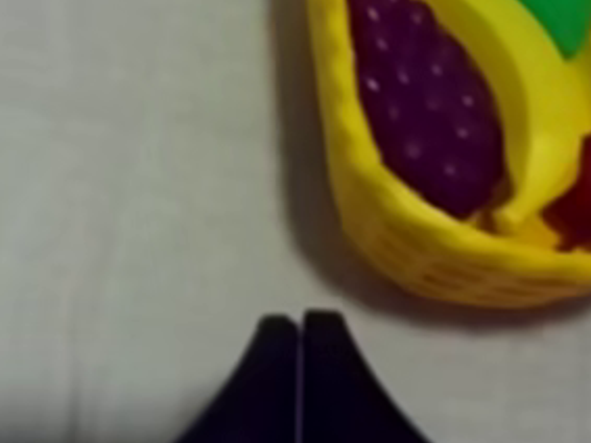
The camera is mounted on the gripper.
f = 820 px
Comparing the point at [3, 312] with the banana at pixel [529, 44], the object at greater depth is the banana at pixel [529, 44].
